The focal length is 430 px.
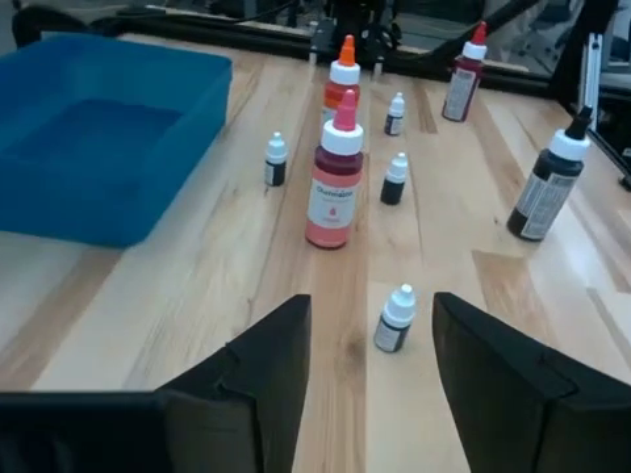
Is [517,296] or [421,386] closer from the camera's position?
[421,386]

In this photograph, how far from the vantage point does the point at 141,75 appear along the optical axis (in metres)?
0.478

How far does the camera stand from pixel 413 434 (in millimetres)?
228

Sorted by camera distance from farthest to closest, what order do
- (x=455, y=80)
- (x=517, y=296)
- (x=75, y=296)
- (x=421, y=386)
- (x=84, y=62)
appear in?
1. (x=455, y=80)
2. (x=84, y=62)
3. (x=517, y=296)
4. (x=75, y=296)
5. (x=421, y=386)

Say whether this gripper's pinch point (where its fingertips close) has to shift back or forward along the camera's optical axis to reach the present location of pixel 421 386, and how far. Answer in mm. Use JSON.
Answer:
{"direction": "forward", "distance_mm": 143}

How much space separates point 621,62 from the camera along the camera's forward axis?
3.043m

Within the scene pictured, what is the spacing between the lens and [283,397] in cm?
7.5

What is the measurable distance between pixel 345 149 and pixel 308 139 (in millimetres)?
206

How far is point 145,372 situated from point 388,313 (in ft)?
0.469

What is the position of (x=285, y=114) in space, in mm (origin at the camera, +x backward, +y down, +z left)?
(-528, -150, 35)

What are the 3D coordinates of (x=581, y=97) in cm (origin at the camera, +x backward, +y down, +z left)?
(-64.7, -21.9, -42.0)

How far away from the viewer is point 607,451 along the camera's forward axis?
0.045m

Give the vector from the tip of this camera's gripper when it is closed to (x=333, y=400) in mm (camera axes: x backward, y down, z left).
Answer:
(-132, 73, 5)

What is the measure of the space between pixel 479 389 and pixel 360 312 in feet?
0.714

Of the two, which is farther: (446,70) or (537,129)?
(446,70)

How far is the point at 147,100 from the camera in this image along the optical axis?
0.493 meters

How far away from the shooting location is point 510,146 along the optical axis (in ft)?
1.760

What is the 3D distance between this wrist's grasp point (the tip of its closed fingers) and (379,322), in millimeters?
163

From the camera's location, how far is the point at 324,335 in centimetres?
27.5

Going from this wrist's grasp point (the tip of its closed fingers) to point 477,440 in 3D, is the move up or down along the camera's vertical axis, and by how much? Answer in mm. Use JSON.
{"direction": "down", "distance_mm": 19}

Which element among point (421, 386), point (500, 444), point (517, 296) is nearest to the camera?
point (500, 444)

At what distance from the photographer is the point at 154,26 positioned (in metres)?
0.710

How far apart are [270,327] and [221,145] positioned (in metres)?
0.393

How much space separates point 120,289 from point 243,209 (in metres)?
0.122

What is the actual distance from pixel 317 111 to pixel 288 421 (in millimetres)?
509

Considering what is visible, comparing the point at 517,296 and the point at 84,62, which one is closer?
the point at 517,296

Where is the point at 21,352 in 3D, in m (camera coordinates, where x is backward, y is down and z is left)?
(-0.243, 0.065, 0.163)
